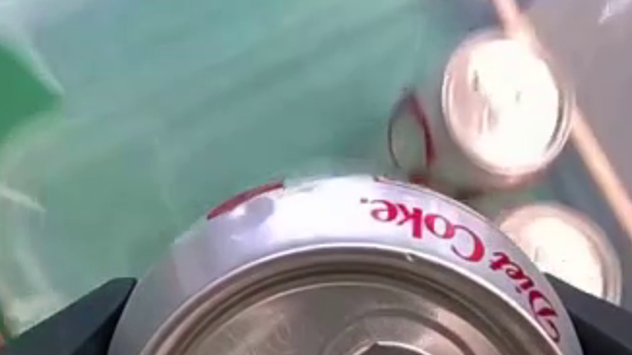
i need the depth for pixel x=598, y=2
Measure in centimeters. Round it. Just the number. 28
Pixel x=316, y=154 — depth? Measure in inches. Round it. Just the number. 15
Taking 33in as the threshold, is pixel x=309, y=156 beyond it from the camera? no
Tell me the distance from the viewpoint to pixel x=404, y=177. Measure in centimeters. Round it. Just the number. 29
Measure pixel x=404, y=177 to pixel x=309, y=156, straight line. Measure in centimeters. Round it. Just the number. 9
